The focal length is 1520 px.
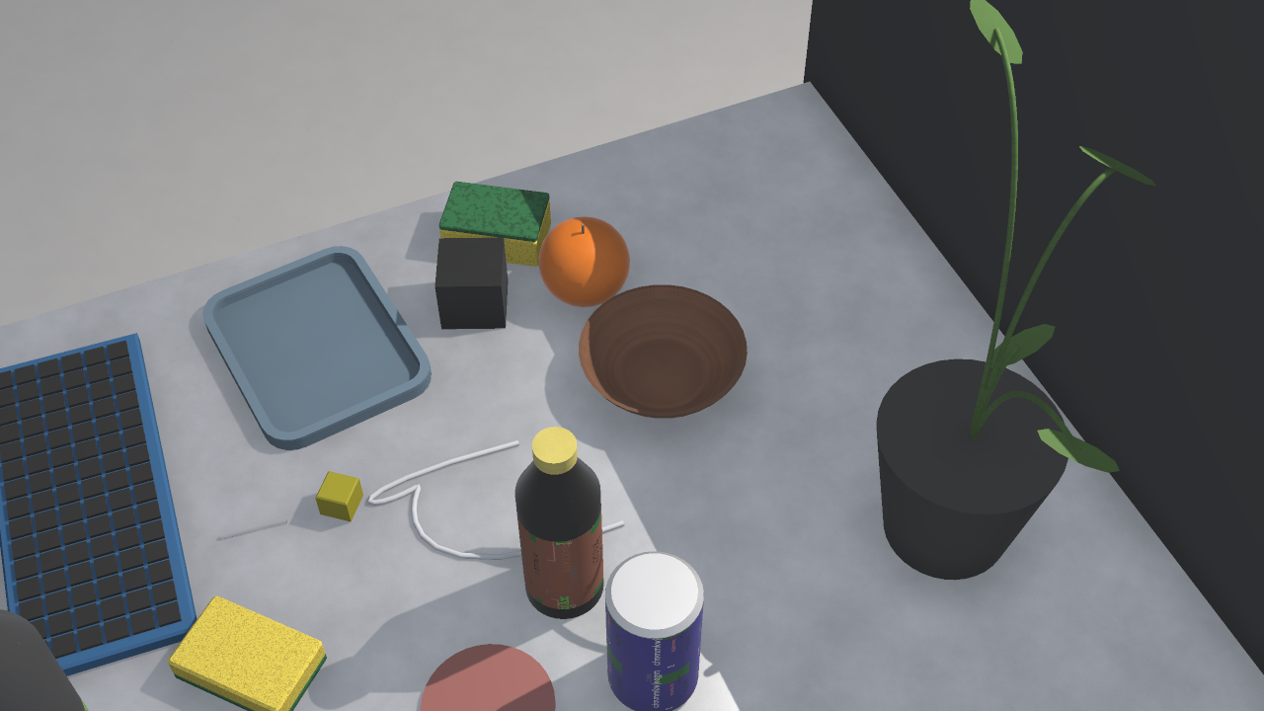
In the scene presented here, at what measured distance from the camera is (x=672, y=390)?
49.83 inches

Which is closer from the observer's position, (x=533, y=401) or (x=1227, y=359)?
(x=1227, y=359)

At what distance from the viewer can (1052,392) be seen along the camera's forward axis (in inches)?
49.66

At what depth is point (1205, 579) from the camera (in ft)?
3.732

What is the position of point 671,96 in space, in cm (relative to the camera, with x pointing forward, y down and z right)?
(252.9, -43.2, 6.7)

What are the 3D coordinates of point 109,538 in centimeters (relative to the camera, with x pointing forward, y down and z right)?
(116.1, 14.0, -40.0)

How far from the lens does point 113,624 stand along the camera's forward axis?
1.115m

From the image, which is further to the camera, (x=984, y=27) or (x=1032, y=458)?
(x=1032, y=458)

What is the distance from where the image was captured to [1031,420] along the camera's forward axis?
1098 millimetres

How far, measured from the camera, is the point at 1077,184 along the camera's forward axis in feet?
3.701

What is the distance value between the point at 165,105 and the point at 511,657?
5.538 ft

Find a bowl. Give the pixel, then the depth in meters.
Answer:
[663,351], 1.292 meters

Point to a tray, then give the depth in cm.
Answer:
(316, 347), 129.7 cm

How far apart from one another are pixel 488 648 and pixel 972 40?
603 millimetres

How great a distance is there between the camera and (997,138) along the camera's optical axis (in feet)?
3.981

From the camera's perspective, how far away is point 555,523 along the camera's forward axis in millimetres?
1035

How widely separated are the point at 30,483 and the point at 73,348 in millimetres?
152

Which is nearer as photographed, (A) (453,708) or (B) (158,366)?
(A) (453,708)

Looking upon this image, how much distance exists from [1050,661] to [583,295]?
0.476 m
